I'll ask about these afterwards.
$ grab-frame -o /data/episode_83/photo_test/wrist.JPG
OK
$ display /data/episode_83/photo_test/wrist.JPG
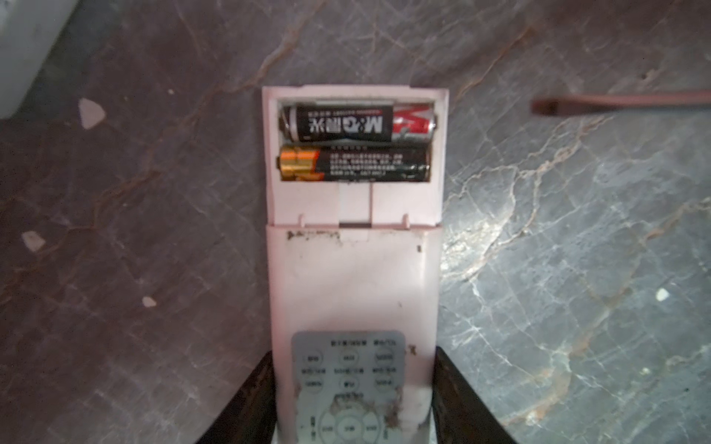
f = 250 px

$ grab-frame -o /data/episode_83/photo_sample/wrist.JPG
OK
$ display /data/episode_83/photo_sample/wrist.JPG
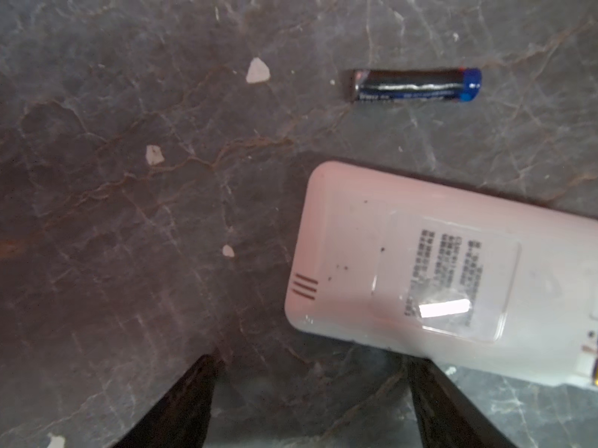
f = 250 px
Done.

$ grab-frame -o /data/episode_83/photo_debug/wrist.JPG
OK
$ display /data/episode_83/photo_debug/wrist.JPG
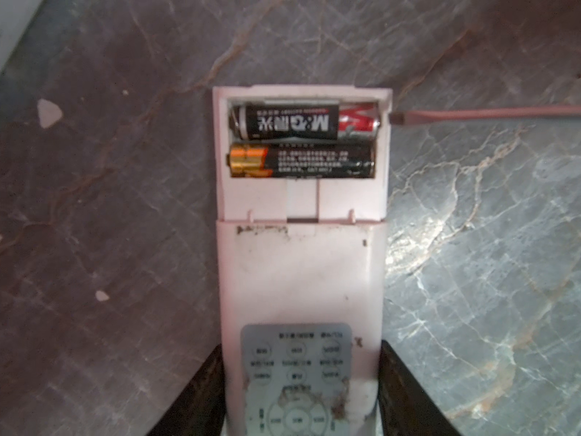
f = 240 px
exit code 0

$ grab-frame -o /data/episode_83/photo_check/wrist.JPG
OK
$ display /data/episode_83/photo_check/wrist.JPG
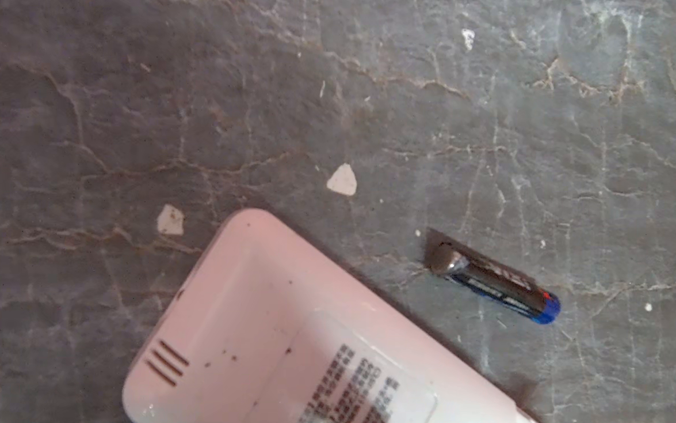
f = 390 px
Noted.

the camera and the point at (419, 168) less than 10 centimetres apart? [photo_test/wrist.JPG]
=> Yes.
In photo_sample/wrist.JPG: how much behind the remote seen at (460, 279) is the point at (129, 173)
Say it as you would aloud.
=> Two centimetres.
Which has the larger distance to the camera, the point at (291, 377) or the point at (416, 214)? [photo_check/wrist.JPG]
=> The point at (416, 214).
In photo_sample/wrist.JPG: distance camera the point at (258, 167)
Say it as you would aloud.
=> Ten centimetres.
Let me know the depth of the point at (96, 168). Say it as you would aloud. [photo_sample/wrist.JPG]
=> Ten centimetres.
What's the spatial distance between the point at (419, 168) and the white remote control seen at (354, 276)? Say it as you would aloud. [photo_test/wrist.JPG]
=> Three centimetres.
